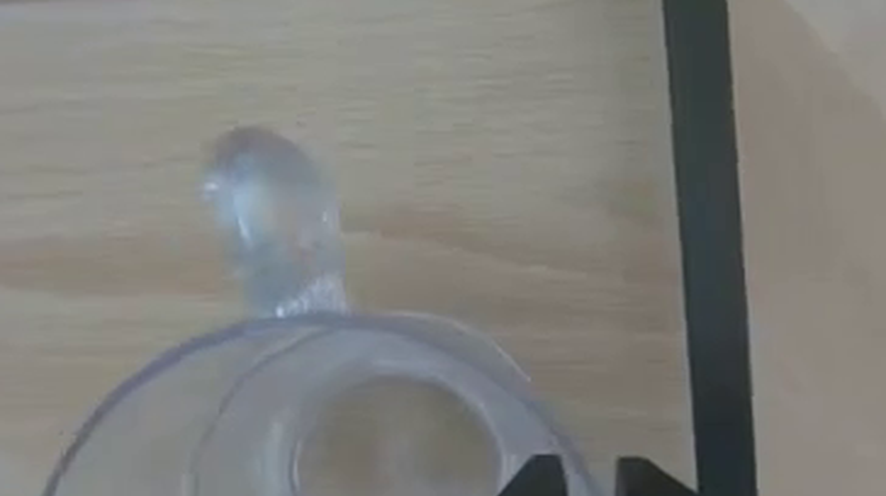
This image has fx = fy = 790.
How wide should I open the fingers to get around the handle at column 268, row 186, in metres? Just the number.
0.026
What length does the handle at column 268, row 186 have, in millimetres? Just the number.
40
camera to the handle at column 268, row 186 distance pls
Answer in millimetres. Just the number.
172
